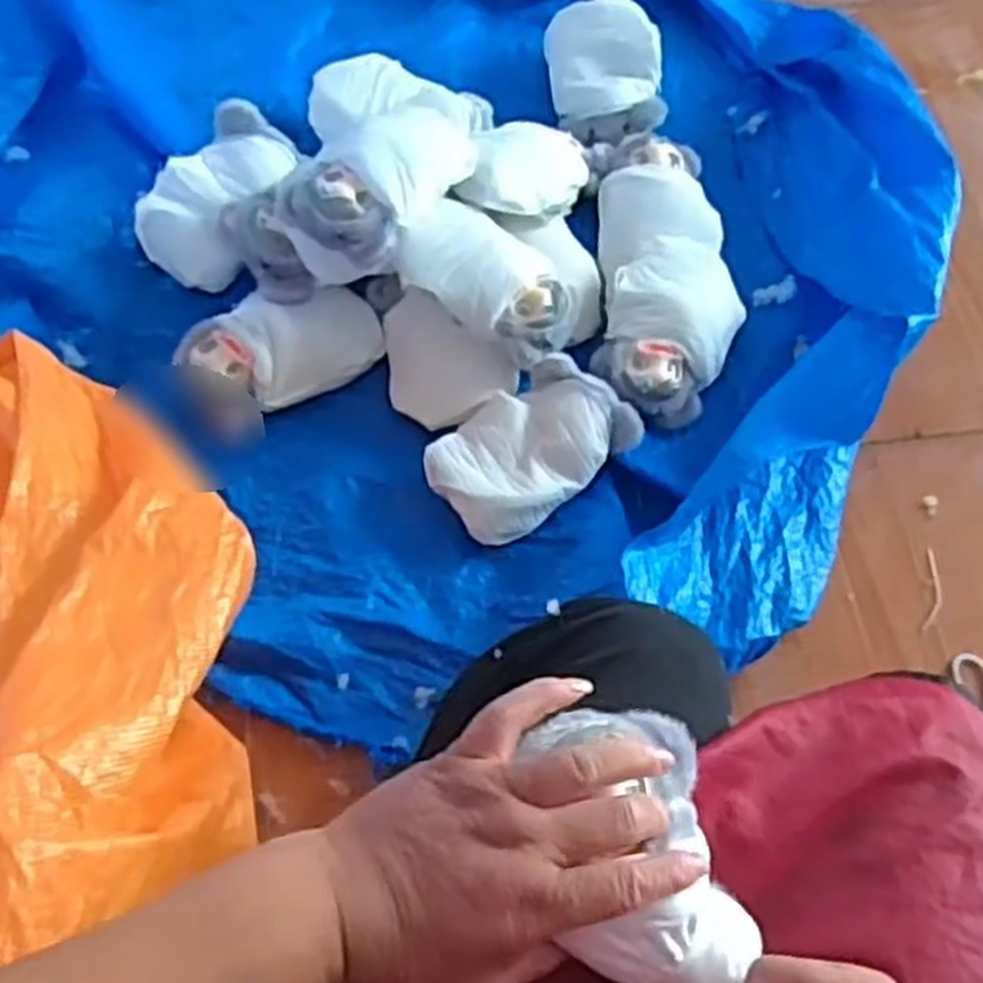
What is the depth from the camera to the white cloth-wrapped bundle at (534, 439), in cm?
91.3
